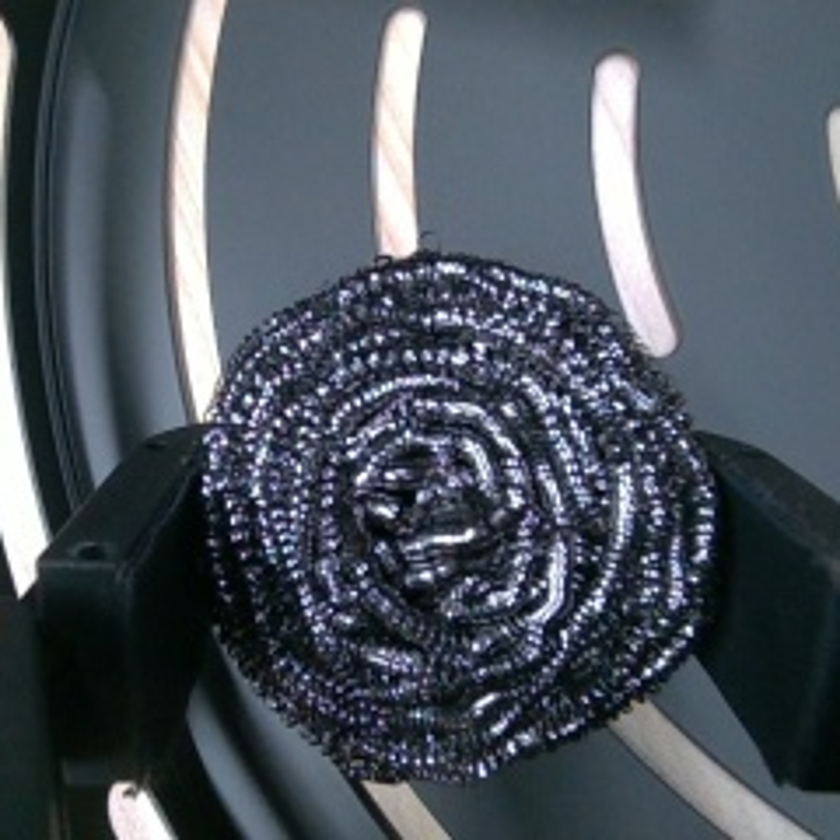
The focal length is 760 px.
To fit around the round steel wool scourer, the fingers should spread five centimetres.
